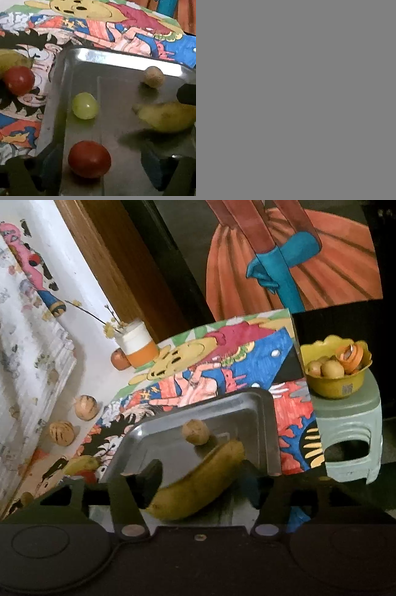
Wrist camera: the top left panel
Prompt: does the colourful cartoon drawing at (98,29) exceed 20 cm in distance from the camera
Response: yes

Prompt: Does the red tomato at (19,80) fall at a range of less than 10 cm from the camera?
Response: no

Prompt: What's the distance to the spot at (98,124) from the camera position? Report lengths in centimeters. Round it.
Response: About 22 cm from the camera.

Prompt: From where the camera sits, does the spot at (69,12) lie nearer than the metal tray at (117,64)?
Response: no

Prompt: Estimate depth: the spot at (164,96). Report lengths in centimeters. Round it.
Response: 28 cm or so.

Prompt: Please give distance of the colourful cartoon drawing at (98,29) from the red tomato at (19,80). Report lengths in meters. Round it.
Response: I get 0.19 m.

